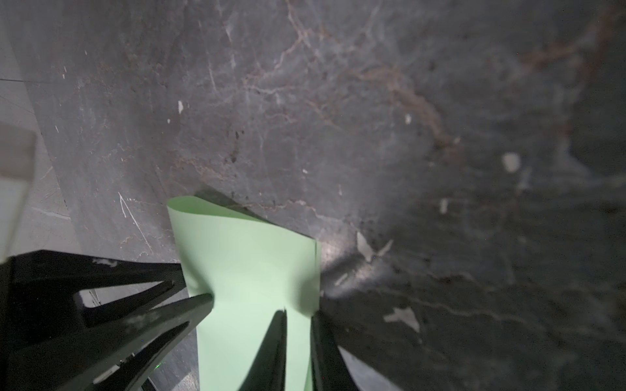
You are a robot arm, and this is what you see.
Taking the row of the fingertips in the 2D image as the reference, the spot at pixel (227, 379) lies below it.
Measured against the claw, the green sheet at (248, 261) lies left.
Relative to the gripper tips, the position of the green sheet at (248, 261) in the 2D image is higher.
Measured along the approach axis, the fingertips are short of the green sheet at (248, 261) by 1 inch.
